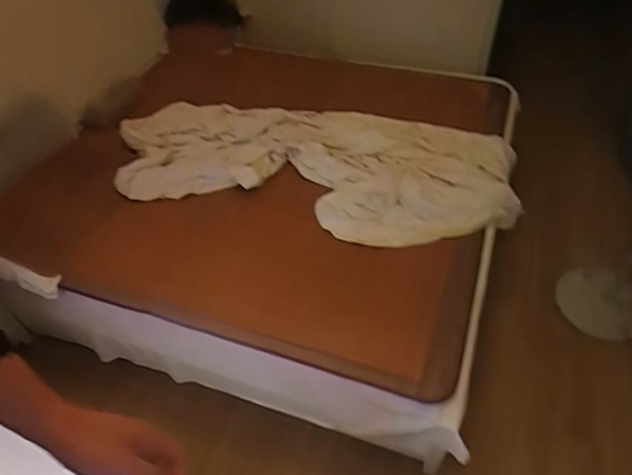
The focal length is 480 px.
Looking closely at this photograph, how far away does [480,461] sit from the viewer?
5.386 feet

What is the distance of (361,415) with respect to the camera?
1.53 metres

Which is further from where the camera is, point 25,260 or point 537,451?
point 25,260

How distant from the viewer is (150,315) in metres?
1.64

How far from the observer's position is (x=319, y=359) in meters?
1.48

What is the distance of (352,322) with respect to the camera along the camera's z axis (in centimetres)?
194.5

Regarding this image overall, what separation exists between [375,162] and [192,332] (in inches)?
36.40

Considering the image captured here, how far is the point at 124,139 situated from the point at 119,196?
0.992 ft

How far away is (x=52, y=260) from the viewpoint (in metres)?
2.02

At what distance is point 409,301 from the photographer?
1822 mm

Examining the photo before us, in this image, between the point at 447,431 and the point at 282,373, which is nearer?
the point at 447,431

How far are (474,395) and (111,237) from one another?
5.163 ft

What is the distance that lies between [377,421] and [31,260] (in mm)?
1551

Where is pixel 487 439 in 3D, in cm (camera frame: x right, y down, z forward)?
(60.2, 71.0, 168.0)

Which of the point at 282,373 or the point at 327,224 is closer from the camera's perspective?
the point at 282,373

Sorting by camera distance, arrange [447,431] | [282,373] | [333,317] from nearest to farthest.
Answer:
[447,431]
[282,373]
[333,317]

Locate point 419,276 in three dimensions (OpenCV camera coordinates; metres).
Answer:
(0.381, 0.143, 1.758)

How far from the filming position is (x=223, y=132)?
2051 millimetres

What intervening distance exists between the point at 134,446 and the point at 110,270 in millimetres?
1712

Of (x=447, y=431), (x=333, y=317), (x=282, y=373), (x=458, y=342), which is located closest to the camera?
(x=447, y=431)

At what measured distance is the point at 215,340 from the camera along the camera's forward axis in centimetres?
158.7

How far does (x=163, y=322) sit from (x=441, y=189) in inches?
43.93

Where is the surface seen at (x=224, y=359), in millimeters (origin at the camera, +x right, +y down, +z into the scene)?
(-314, 416, 1634)
